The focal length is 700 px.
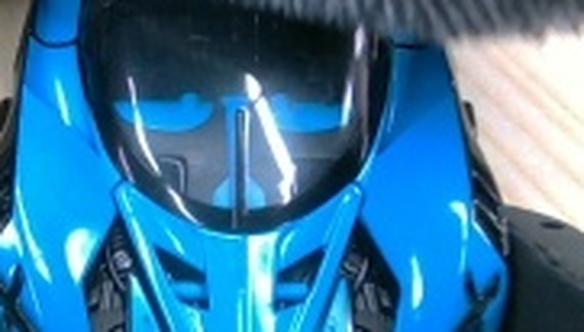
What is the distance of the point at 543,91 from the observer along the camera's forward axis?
0.459ft

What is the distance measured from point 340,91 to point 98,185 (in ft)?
0.100

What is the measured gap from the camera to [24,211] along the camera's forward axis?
7.4 centimetres

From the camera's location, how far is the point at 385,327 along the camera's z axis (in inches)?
2.95

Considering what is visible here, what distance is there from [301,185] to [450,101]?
2.2cm

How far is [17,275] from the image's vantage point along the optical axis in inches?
2.78

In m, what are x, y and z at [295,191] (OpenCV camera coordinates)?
(0.000, 0.003, 0.079)

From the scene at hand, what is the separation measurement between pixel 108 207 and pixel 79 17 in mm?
27

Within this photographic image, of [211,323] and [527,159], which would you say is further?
[527,159]

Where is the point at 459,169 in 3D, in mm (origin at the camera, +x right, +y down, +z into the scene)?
(19, 1, 84)

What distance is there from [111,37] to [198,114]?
0.016m

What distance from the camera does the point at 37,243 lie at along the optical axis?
72 millimetres

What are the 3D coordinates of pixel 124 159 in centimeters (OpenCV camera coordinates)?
(-1.9, -0.1, 7.9)

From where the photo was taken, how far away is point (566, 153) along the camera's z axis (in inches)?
5.21

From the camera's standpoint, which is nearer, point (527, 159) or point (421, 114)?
point (421, 114)

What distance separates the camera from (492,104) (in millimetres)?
137

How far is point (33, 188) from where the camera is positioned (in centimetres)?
7.6

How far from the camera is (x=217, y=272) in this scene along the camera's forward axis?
2.90 inches

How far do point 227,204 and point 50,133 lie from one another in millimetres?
23

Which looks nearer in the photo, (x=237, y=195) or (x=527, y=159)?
(x=237, y=195)
